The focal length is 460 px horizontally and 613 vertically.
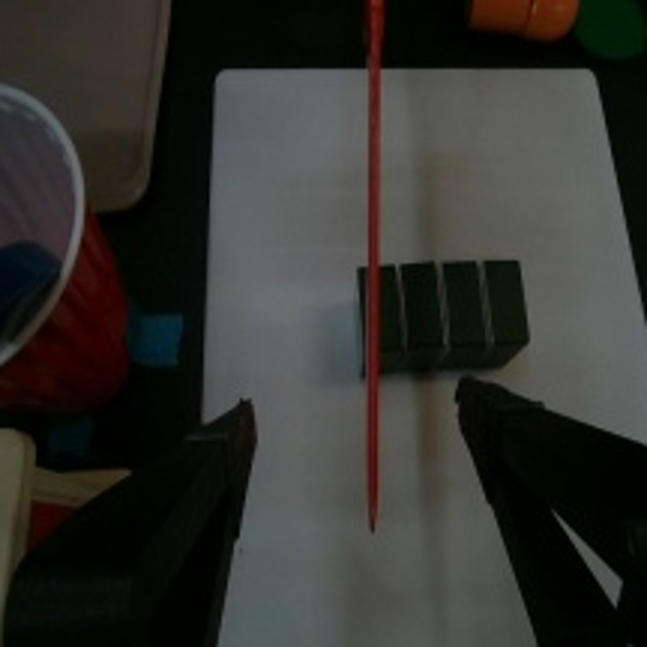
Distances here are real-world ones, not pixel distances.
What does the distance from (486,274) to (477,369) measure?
4.7cm

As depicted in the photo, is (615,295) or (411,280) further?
(615,295)

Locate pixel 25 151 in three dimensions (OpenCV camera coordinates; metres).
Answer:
(-0.135, -0.059, 0.217)

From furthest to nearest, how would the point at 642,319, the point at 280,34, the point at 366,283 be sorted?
the point at 280,34 > the point at 642,319 > the point at 366,283

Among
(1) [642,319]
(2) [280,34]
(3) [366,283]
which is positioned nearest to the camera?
(3) [366,283]

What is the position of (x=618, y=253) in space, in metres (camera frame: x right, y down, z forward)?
(0.198, -0.035, 0.299)

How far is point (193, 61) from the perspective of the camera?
1.134ft

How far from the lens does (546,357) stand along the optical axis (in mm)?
281

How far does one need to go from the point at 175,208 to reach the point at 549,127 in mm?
265

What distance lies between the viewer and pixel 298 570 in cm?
25.2

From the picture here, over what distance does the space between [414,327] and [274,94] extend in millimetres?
174

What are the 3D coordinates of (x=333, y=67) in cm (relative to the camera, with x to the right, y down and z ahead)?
(0.8, -14.1, 34.2)

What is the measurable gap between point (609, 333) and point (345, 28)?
9.76 inches

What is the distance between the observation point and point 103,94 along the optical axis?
0.338m

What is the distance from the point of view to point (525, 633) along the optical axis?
0.240 meters

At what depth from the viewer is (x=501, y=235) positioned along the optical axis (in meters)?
0.303

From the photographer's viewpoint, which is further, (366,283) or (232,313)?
(232,313)

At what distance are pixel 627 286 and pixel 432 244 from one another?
13.0 centimetres

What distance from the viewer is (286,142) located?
32.4 cm

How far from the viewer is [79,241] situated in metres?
0.188

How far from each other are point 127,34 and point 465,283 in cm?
28.4

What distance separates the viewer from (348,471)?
26.6cm

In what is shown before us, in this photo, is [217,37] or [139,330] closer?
[139,330]
